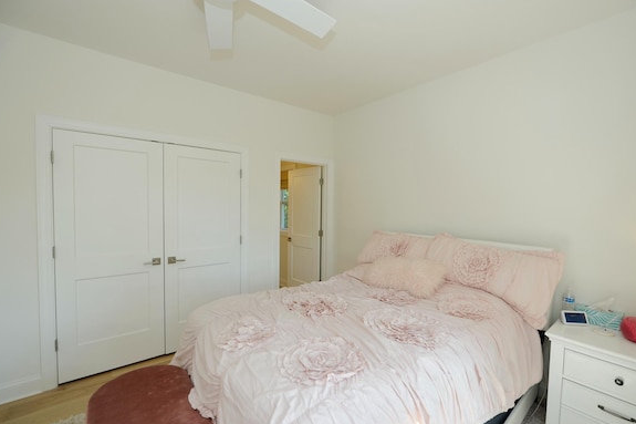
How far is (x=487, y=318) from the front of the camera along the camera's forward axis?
1621 mm

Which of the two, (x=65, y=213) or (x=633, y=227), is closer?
(x=633, y=227)

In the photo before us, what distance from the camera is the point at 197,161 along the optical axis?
2899 mm

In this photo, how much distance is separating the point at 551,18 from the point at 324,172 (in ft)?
8.67

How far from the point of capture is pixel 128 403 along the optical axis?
4.26 ft

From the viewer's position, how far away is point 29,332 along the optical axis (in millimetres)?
2198

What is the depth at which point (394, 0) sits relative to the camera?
5.64ft

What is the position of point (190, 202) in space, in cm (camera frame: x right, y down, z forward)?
(-125, -9, 287)

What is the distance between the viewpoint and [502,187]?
2321 mm

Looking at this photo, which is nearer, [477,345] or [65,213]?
[477,345]

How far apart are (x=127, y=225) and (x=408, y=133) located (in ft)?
9.30

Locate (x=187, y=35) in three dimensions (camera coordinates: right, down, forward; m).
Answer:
(-0.95, -1.28, 2.16)

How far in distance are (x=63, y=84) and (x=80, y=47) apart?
1.09 feet

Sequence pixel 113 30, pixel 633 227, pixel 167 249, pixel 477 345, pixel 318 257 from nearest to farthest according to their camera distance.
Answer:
1. pixel 477 345
2. pixel 633 227
3. pixel 113 30
4. pixel 167 249
5. pixel 318 257

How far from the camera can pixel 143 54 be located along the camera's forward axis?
2.44 m

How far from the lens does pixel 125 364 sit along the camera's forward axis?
2.58 m

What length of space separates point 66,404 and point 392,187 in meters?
3.31

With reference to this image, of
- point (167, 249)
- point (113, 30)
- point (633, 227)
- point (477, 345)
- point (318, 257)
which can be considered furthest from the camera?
point (318, 257)

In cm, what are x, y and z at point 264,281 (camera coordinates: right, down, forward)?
(-62, 83, 338)

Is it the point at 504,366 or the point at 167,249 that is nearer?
the point at 504,366

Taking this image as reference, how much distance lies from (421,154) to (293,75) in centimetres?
148

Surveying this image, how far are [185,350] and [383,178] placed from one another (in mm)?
2529

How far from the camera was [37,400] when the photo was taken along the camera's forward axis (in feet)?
7.01
